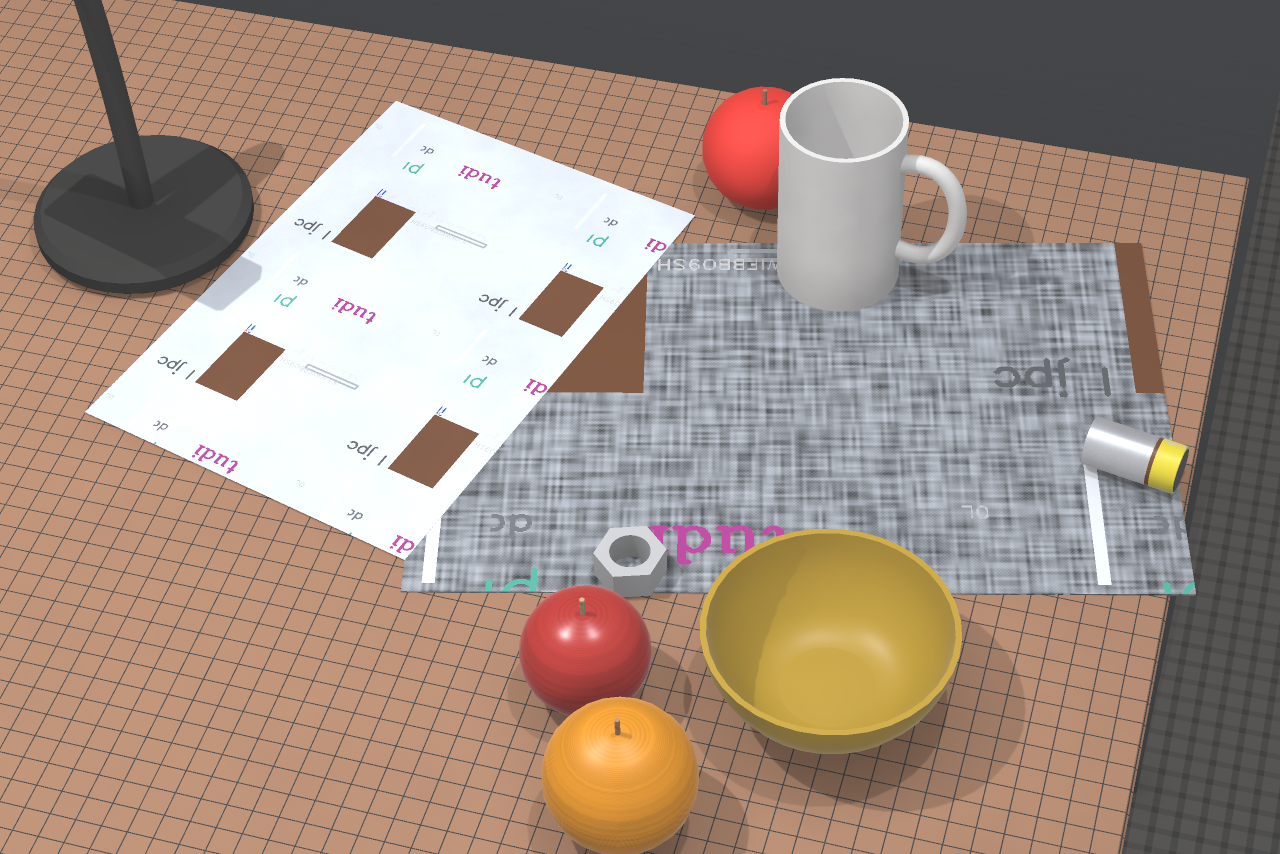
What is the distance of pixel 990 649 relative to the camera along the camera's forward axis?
4.140 ft

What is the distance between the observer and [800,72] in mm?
1807

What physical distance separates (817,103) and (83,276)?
1.387 ft

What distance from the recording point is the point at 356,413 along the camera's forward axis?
137.9cm

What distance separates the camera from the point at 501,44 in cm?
186.7

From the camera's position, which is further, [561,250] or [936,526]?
[561,250]

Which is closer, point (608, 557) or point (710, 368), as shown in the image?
point (608, 557)

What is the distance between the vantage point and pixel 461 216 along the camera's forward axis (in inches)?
58.38

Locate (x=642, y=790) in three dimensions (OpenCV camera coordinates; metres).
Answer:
(0.001, 0.162, 1.142)

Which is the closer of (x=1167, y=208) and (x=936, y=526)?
(x=936, y=526)

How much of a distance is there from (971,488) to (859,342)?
0.393 ft

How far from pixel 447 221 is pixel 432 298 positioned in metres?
0.064

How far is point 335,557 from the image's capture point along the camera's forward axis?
1.313 meters

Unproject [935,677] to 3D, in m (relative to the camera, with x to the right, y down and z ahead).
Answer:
(0.141, 0.119, 1.219)

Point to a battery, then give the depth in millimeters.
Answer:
(1134,455), 1314 millimeters

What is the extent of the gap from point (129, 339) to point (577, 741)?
1.372 feet

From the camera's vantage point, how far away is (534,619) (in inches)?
47.95

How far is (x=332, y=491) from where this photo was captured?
1341 millimetres
